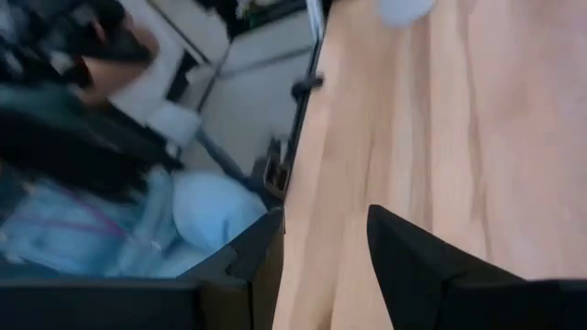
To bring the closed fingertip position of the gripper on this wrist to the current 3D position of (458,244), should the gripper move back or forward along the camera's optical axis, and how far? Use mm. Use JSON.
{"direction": "forward", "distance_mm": 165}

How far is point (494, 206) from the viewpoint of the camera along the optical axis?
10.81 inches

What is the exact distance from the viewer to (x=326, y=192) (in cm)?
37.7

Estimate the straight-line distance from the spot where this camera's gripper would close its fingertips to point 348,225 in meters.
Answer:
0.24

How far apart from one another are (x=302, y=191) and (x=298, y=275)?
0.11 metres

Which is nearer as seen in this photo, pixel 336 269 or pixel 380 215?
pixel 380 215

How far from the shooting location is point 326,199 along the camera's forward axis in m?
0.37

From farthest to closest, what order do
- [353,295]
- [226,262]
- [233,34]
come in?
[233,34], [353,295], [226,262]

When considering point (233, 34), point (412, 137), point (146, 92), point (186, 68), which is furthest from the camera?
point (186, 68)

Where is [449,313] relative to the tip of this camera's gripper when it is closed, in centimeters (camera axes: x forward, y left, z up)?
(-5.1, -2.0, -1.0)

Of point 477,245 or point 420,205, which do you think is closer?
point 477,245

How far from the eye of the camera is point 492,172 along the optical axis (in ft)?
0.95

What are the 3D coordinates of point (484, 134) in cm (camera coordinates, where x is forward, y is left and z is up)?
(31.3, -20.2, 3.5)

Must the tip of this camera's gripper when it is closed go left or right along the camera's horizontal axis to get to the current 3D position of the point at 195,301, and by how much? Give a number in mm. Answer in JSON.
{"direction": "left", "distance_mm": 22}

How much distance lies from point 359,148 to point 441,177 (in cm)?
10.9

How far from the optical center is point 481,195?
0.934 ft

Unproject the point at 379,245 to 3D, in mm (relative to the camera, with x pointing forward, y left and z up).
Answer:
(92, -26, -24)

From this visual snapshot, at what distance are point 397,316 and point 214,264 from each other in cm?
5.3

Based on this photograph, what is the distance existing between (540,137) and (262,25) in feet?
1.98

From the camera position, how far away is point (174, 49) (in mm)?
2513

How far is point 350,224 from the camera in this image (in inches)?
13.34

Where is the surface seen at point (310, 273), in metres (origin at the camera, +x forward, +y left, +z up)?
(0.333, -0.018, -0.120)

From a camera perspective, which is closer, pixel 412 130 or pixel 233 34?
pixel 412 130

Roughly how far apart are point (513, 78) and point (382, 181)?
0.602 ft

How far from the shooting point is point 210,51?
9.235ft

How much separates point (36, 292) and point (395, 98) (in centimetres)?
41.3

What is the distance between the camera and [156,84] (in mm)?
2327
